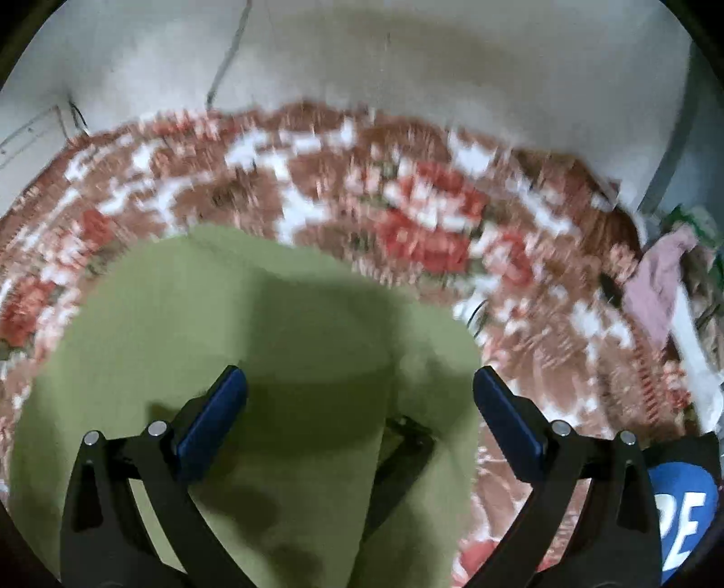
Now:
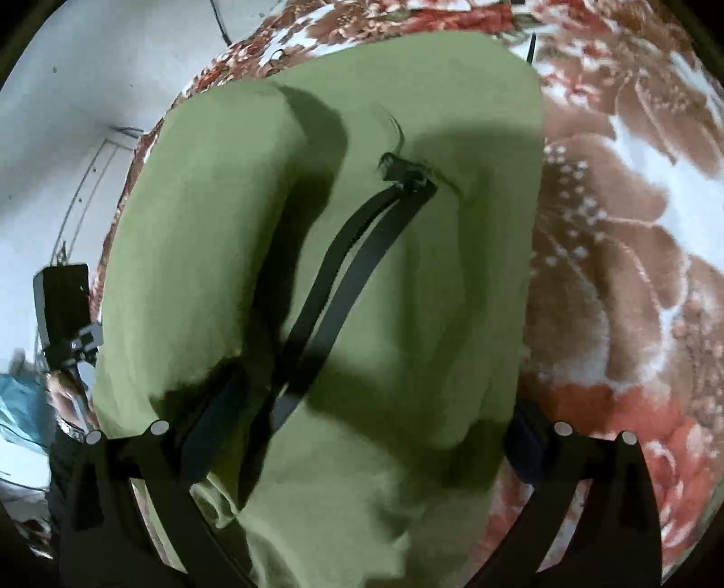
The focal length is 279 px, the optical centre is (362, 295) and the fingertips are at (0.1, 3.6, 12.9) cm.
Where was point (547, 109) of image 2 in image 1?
[475, 378]
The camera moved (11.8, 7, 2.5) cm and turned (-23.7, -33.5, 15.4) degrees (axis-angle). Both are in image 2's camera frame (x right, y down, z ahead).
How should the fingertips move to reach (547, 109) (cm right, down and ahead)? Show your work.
Same point in image 1: (475, 378)
Lens distortion: too large to triangulate
Depth ≈ 12.1 cm
Right of the camera ≈ 12.1 cm
Down from the camera ≈ -12.1 cm
Offset = (right, down, depth) − fingertips = (12.1, -12.1, 12.1) − (0.1, 3.6, 12.9) = (12.0, -15.7, -0.8) cm
Is that point where the fingertips would close? no
